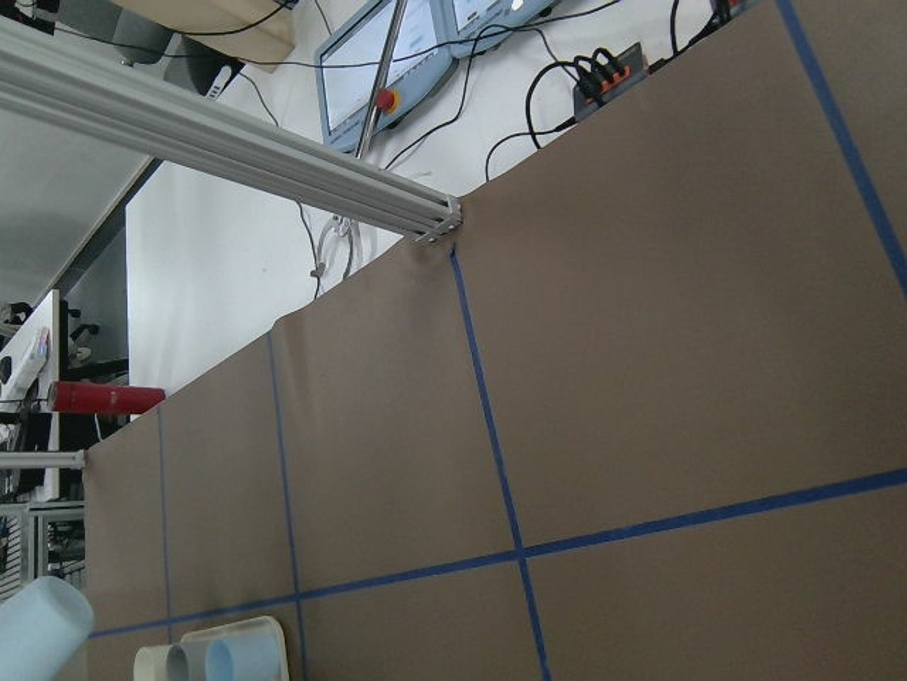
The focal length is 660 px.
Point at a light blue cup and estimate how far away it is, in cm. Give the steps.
Position in the image: (250, 656)
Edges: (206, 657), (279, 657)
Size in pixels = 279 − 206 = 73 px
True size ≈ 9.8 cm
Distance = focal length × true size ÷ size in pixels = 660 × 9.8 ÷ 73 = 88.6 cm
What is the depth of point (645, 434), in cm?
58.4
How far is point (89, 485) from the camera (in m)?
1.471
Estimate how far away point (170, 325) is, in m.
1.515
